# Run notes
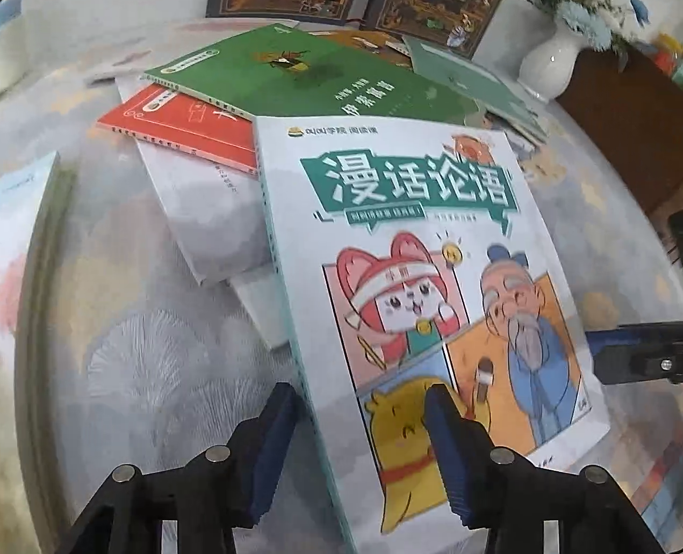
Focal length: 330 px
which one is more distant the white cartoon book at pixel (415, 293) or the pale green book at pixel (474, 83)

the pale green book

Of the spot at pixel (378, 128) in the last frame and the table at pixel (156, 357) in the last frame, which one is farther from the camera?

the spot at pixel (378, 128) in the last frame

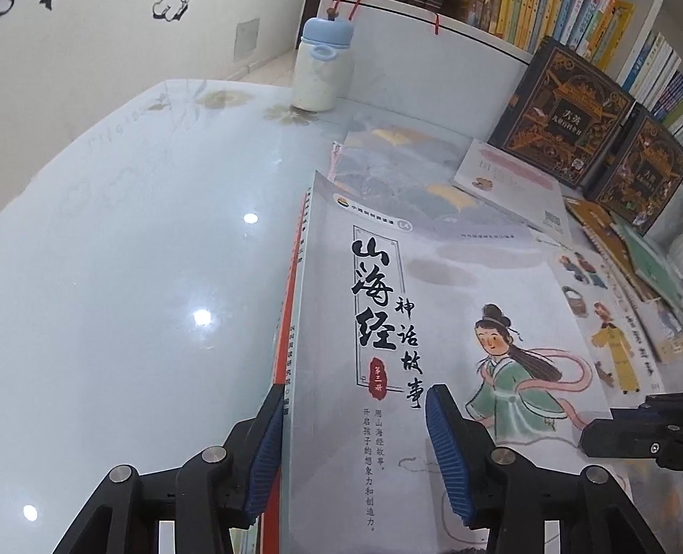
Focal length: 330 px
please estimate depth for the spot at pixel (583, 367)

144 mm

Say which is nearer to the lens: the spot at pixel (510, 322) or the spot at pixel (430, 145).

the spot at pixel (510, 322)

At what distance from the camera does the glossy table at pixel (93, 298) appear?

176 mm

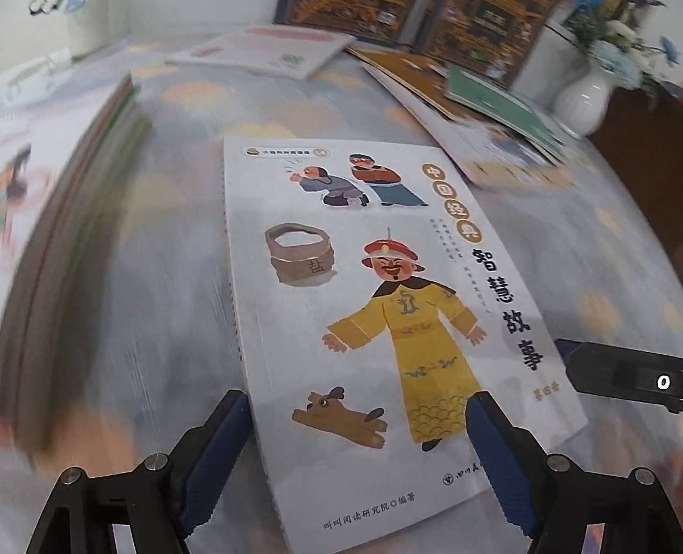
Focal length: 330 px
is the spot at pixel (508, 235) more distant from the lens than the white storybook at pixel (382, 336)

yes

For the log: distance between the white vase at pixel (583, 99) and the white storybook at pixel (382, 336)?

617 mm

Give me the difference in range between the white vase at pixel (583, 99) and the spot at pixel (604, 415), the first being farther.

270 mm

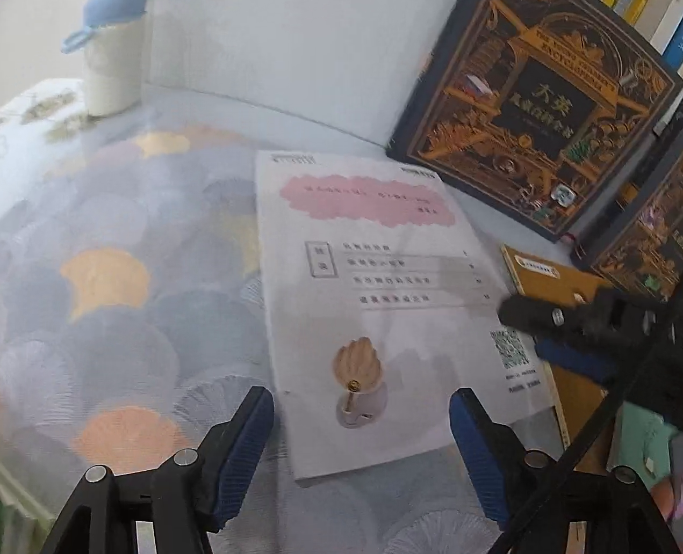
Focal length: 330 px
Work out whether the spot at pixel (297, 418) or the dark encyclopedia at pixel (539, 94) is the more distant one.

the dark encyclopedia at pixel (539, 94)

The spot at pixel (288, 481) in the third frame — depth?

102 mm

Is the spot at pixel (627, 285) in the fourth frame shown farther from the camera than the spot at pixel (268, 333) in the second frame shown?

yes

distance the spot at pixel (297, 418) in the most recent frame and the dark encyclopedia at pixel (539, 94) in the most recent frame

284 mm

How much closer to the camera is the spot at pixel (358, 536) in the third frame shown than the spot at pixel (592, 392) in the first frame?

49 mm

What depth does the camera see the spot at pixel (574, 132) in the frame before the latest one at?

473 mm

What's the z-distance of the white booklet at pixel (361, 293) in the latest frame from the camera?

202 mm

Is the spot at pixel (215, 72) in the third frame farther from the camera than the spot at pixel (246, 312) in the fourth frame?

yes

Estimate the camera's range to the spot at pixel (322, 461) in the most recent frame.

131 mm

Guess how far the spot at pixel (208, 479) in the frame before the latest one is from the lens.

70 mm

